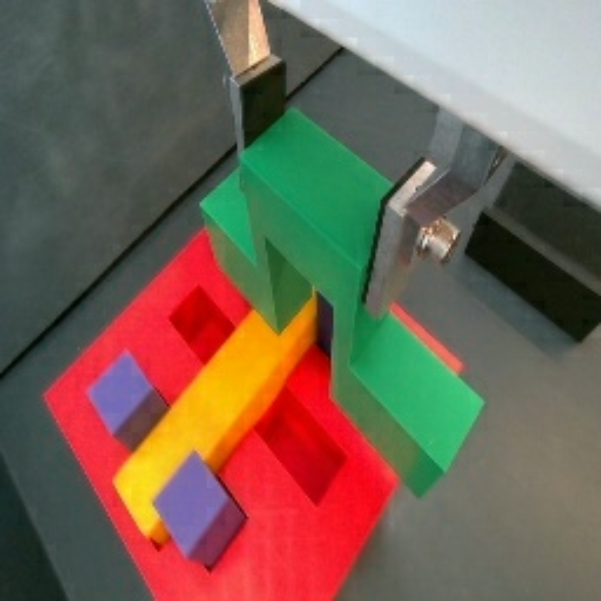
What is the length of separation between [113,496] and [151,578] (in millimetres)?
50

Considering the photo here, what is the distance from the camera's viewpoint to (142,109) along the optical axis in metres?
0.40

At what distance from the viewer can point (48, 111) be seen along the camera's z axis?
0.35 m

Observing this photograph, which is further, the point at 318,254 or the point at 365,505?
the point at 365,505

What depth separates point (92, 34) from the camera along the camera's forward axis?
366 mm

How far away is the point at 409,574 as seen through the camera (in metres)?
0.27

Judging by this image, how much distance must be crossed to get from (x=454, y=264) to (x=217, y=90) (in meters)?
0.31

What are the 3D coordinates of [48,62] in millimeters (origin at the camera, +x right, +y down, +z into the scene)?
(-235, -174, 349)

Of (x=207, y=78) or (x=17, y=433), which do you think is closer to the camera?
(x=17, y=433)

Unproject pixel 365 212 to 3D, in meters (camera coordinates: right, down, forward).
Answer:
(0.027, -0.025, 0.137)

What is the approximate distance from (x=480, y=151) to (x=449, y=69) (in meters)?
0.03

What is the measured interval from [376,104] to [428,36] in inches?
17.98

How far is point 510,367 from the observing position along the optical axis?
33.0 cm

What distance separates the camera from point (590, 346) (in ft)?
1.09

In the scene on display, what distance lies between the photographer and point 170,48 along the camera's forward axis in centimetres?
40.6

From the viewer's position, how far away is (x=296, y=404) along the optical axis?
28.0cm

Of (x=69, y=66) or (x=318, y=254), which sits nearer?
(x=318, y=254)

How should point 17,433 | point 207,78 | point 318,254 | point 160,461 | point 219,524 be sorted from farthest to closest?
point 207,78 → point 17,433 → point 160,461 → point 219,524 → point 318,254

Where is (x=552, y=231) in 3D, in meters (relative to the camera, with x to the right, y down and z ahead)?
(0.262, -0.055, 0.368)

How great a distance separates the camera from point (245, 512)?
9.65 inches

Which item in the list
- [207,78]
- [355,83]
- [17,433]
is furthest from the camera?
[355,83]

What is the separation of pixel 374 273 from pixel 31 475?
337mm

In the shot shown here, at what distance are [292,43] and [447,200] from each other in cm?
45.4
